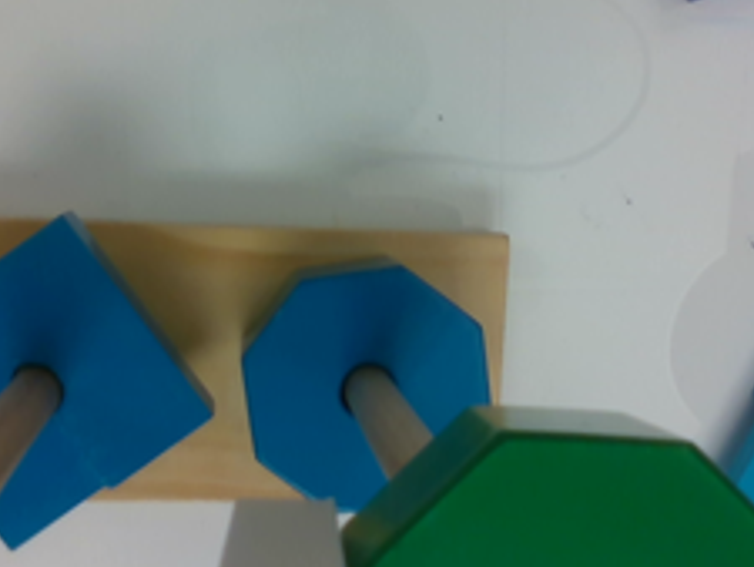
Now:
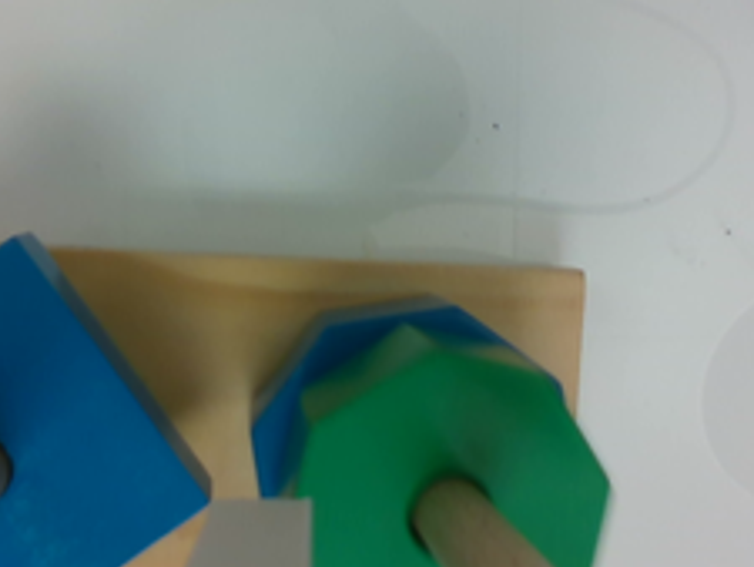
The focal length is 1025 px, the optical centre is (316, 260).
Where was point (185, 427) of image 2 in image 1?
[193, 362]
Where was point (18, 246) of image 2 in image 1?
[64, 222]
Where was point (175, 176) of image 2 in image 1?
[181, 161]
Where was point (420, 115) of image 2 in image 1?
[378, 109]
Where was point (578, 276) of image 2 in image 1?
[503, 239]
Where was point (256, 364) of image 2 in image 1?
[248, 311]
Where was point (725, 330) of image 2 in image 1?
[627, 280]
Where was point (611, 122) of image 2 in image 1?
[533, 113]
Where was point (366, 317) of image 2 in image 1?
[332, 273]
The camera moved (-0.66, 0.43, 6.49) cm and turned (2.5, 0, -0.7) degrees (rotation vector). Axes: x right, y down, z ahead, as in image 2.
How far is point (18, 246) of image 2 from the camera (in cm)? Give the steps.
Match in image 1: (64, 222)
Lens distortion: small
Corrected for the turn = (64, 222) rotated by (-2.5, 0, 0.7) degrees = (64, 264)
Disparity in x = 64 - 18 = 46 px
Pixels from centre = 64 - 316 = -252 px
Depth = (focal length * move right - pixels from centre * move ahead) / disparity = (1025 * (-0.66) - (-252) * 6.49) / 46 = (-676.5 - (-1635.48)) / 46 = 958.98 / 46 = 20.8 cm
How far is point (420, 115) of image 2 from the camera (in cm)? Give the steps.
Match in image 1: (378, 109)
Lens distortion: small
Corrected for the turn = (378, 109) rotated by (-2.5, 0, 0.7) degrees = (379, 155)
Disparity in x = 379 - 420 = -41 px
Pixels from centre = 379 - 316 = 63 px
Depth = (focal length * move right - pixels from centre * move ahead) / disparity = (1025 * (-0.66) - 63 * 6.49) / (-41) = (-676.5 - 408.87) / (-41) = -1085.37 / (-41) = 26.5 cm
